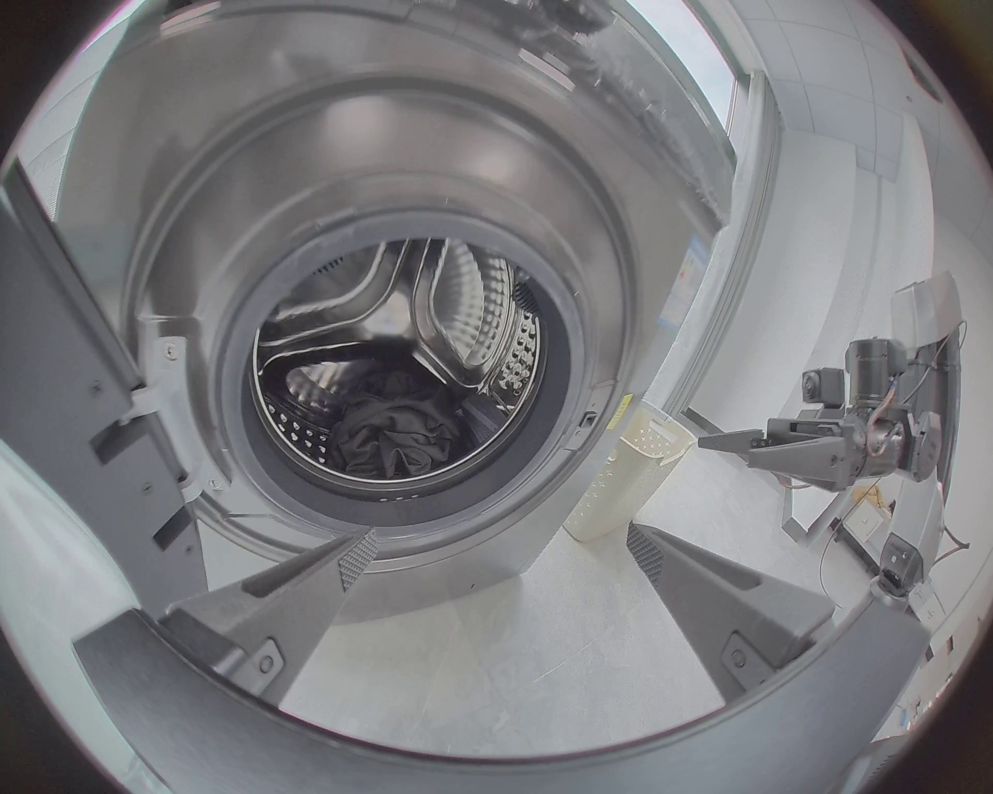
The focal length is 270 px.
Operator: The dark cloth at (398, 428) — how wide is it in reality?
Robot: It's about 0.18 meters across.
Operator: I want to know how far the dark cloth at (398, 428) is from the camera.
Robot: The dark cloth at (398, 428) sits about 0.35 meters away.
